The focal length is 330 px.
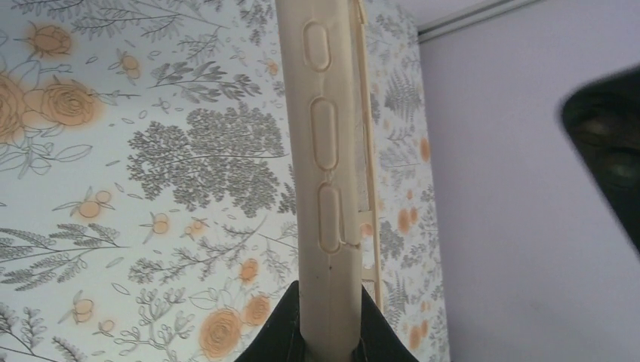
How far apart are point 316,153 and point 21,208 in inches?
8.37

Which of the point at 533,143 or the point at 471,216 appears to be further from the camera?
the point at 471,216

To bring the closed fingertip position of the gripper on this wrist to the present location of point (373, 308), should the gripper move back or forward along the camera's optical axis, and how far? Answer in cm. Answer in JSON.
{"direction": "back", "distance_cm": 2.3}

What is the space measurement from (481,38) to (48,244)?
732 millimetres

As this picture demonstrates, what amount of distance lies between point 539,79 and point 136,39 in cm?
64.1

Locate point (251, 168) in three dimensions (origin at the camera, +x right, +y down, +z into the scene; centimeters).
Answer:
(-6.6, -1.1, 31.2)

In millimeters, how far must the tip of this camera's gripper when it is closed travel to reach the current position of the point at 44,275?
189

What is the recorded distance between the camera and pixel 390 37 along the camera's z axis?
0.566 metres

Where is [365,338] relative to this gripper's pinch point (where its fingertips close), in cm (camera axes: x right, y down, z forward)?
(0.6, -0.5, -3.5)

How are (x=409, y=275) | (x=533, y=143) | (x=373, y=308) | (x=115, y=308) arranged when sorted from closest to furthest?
1. (x=373, y=308)
2. (x=115, y=308)
3. (x=409, y=275)
4. (x=533, y=143)

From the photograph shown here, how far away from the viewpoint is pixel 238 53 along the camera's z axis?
1.023 ft

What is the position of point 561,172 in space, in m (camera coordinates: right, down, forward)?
(0.428, -0.014, 0.576)

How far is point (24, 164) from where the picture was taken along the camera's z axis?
186mm

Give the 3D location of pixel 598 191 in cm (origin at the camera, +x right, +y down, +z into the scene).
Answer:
(46.8, 2.0, 54.7)

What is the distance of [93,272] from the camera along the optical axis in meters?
0.207

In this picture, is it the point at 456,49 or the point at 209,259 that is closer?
the point at 209,259

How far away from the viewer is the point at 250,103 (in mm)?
317

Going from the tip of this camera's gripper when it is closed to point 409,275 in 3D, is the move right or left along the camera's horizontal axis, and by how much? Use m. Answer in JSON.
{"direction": "right", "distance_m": 0.146}

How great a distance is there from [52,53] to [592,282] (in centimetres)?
77.1

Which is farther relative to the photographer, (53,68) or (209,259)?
(209,259)

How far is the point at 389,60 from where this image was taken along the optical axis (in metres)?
0.555

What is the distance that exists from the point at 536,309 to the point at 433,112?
435 mm

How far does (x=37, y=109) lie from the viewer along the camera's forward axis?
0.631 feet

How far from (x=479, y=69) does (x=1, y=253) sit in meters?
0.730

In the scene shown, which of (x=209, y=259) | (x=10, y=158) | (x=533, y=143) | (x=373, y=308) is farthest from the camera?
(x=533, y=143)

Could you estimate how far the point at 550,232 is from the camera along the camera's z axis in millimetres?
591

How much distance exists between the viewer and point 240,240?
0.295 metres
